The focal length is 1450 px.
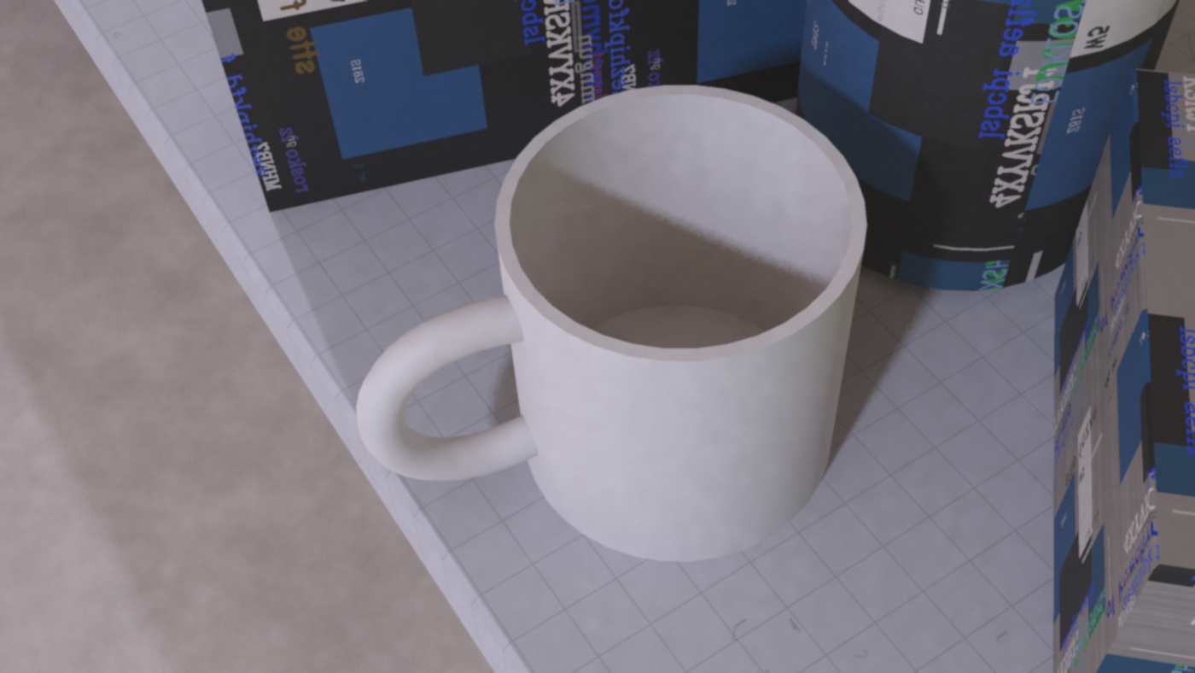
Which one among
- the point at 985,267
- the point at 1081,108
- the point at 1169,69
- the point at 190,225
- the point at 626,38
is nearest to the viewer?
the point at 1081,108

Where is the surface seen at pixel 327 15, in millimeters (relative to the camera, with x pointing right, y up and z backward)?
(-67, 79, -359)

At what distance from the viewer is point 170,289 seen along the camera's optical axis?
4.086ft

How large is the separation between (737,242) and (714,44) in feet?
0.25

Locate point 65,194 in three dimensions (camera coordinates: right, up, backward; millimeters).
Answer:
(-484, 129, -1319)

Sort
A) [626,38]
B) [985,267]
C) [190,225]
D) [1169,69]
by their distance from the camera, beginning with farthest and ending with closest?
[190,225] > [1169,69] > [626,38] > [985,267]

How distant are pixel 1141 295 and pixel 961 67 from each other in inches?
2.68

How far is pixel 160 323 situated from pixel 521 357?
3.220 feet

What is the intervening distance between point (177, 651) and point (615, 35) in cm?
78.1

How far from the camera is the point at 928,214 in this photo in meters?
0.35

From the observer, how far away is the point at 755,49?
1.332 feet

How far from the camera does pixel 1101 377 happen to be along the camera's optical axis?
304 millimetres

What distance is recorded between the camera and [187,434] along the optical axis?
1153 millimetres

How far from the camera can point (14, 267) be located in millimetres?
1267

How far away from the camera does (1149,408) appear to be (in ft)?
0.85

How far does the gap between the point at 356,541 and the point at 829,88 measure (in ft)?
2.64

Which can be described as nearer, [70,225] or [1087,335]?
[1087,335]

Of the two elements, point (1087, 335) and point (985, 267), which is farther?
point (985, 267)

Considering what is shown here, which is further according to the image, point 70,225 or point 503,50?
point 70,225

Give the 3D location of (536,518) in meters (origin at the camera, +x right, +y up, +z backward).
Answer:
(-0.014, -0.043, -0.343)

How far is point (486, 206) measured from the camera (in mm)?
405

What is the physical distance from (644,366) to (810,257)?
0.07 m

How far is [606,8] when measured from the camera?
1.247ft
